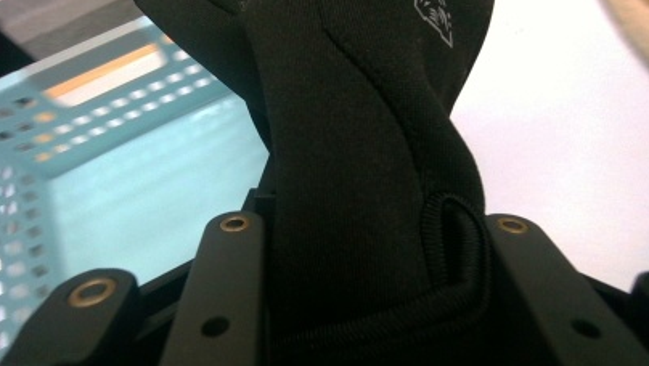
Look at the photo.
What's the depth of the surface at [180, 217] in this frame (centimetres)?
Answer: 25.8 centimetres
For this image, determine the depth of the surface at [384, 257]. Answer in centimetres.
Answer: 6.9 centimetres
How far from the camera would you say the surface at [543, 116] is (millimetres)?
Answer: 259 millimetres
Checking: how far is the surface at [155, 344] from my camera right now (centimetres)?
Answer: 6.3 centimetres
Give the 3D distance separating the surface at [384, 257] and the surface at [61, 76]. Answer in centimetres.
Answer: 25.3 centimetres
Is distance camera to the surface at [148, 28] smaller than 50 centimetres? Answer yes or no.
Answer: yes
